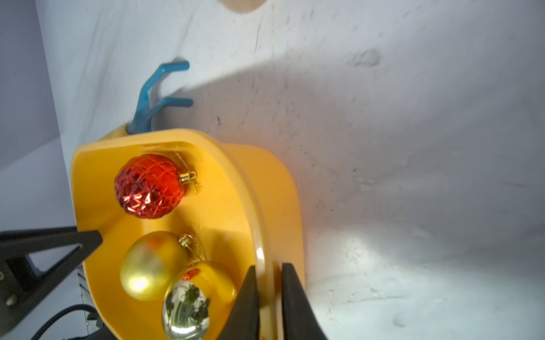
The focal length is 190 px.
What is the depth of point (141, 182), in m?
0.17
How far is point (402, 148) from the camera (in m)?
0.11
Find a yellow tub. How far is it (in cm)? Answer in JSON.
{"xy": [247, 207], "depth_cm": 8.2}
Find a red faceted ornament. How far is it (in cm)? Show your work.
Location: (148, 187)
Edges: (142, 155), (155, 218)
Size in the image = sqrt((155 - 142)^2 + (218 - 155)^2) = 64 px
Real size ≈ 5.6 cm
Depth = focal length * real size / size in the image = 190 * 5.6 / 64 = 16.6 cm
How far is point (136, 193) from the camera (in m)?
0.17
